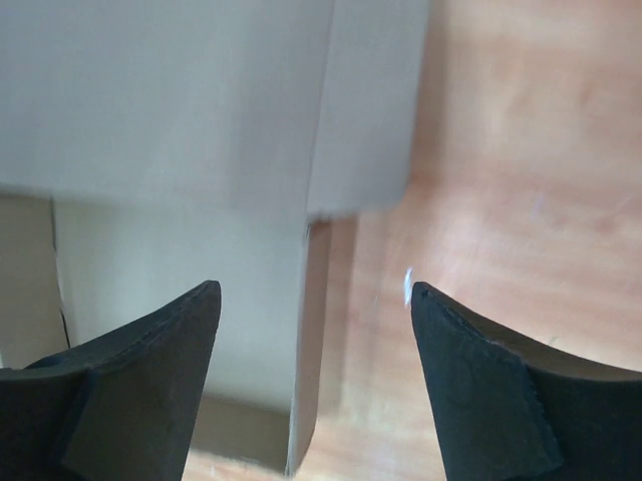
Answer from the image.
Of the pair point (609, 265) and point (457, 317), the one farther out is point (609, 265).
The distance of point (457, 317) from point (569, 160) is about 19.8 centimetres.
Of point (329, 61) and point (531, 460), the one sitting further away is point (329, 61).
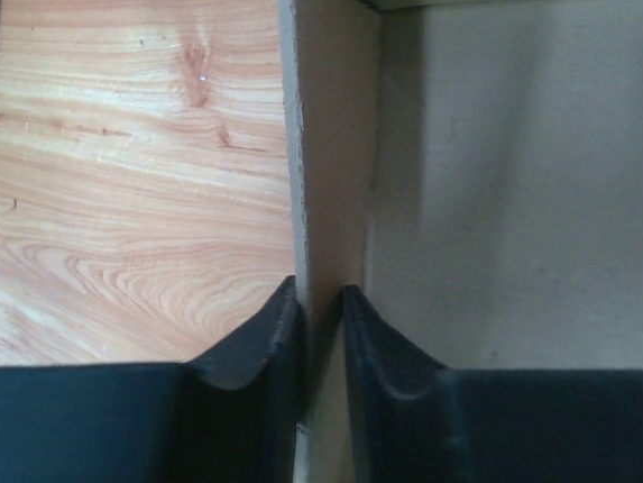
Of the pair point (577, 260) and point (293, 16), the one farther out is point (577, 260).
The distance of point (293, 16) from point (469, 157) is about 7.4 centimetres.
Of point (584, 119) and point (116, 103), the one sitting further away is point (116, 103).
